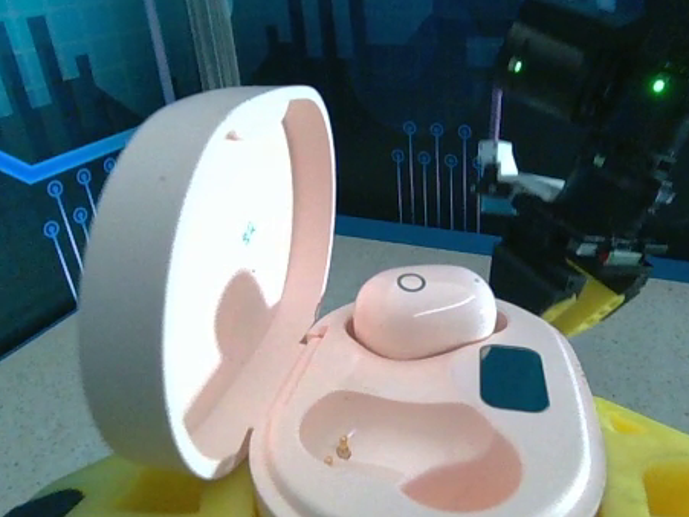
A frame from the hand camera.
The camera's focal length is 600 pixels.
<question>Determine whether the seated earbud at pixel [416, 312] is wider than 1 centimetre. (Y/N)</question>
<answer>Y</answer>
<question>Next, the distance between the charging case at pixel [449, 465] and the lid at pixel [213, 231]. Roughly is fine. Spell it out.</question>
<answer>Four centimetres</answer>
